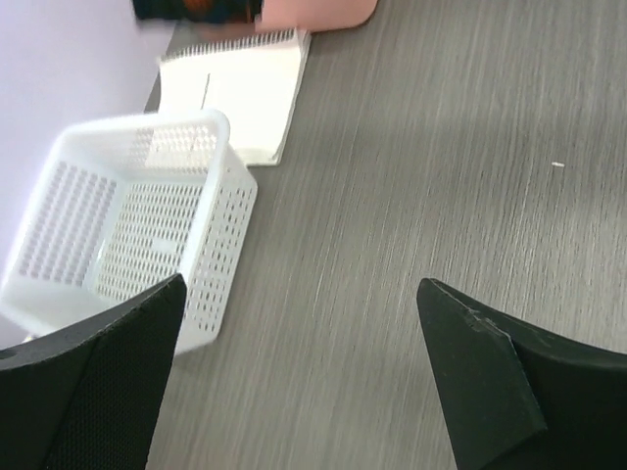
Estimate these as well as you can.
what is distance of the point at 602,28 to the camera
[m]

The depth is 0.315 meters.

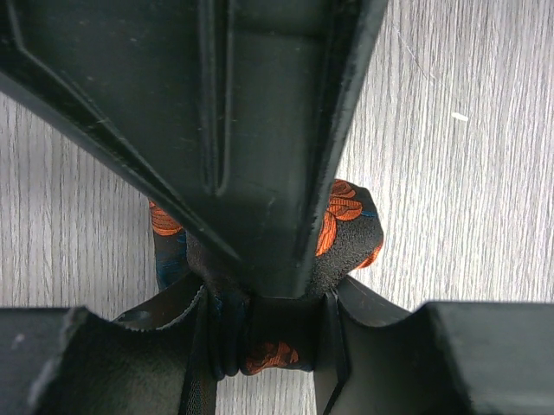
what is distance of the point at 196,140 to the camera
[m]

The depth is 0.063 meters.

